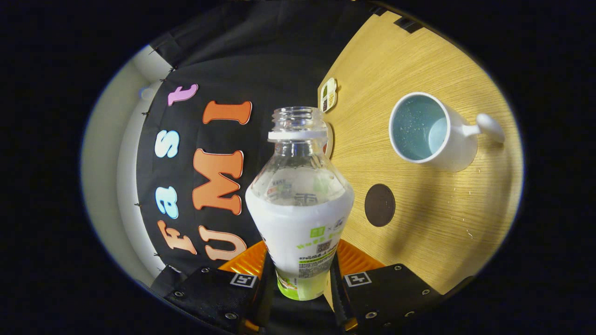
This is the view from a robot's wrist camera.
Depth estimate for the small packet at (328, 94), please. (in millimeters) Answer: ~547 mm.
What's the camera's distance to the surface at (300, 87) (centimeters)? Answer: ~76.6 cm.
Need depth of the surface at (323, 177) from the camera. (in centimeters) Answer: ~7.5 cm.
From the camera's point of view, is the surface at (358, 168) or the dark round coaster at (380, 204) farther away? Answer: The surface at (358, 168).
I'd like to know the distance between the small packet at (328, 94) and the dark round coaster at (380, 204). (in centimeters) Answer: ~52.6 cm.
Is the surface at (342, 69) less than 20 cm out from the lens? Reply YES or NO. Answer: NO.
